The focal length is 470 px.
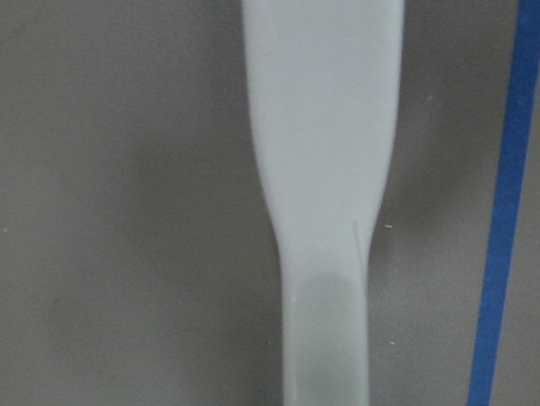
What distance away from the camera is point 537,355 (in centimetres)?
19.9

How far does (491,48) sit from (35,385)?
24.2 cm

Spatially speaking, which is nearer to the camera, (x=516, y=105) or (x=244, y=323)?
(x=516, y=105)

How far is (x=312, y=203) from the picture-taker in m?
0.111

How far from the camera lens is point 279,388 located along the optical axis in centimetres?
21.3

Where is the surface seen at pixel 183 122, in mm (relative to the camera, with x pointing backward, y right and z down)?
(-180, -33, -31)

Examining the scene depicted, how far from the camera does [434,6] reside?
16.3 cm

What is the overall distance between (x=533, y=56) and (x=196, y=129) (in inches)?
4.93

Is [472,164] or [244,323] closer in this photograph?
[472,164]

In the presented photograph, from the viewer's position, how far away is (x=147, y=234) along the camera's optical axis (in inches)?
7.70

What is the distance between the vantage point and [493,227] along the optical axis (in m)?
0.184

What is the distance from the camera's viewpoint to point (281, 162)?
111 mm

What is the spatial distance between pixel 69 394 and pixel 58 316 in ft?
0.137

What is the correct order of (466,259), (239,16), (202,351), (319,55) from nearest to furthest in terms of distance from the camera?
1. (319,55)
2. (239,16)
3. (466,259)
4. (202,351)

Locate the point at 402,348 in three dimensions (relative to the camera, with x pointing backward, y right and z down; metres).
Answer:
(-0.203, 0.058, 0.064)

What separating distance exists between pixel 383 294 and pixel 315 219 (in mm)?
99

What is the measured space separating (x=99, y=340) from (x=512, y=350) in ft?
0.598

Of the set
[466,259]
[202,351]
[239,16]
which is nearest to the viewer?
[239,16]

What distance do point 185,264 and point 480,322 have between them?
12.8cm

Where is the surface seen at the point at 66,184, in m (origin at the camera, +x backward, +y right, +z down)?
(-0.192, -0.082, -0.008)

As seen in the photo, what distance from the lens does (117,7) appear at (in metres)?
0.171

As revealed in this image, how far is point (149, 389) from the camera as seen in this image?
21.8 centimetres

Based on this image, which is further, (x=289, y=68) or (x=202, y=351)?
(x=202, y=351)
